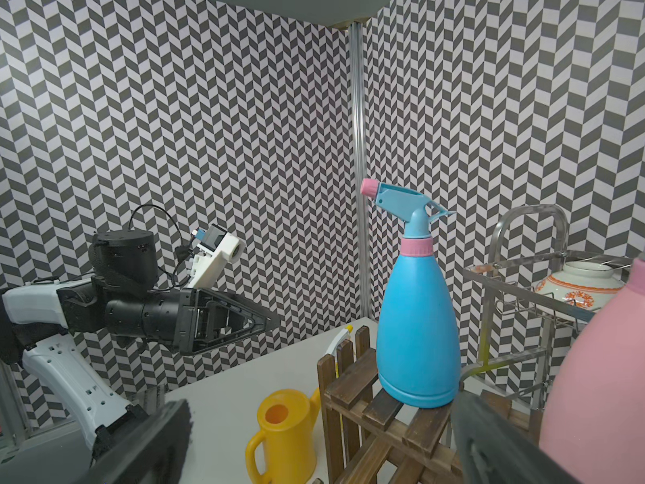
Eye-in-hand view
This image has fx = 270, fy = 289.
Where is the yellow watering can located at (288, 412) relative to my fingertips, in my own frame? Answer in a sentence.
In gripper coordinates, the offset from the fingertips to the yellow watering can located at (288, 412) is 0.8 inches left, 14.0 inches down and 9.5 inches forward.
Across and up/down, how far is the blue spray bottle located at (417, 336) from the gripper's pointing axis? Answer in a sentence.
Aligning the claw with the blue spray bottle located at (417, 336) in gripper coordinates takes 4.0 inches right and 3.3 inches down.
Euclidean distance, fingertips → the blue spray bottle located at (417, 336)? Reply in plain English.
Distance from the fingertips to the blue spray bottle: 7.1 inches.
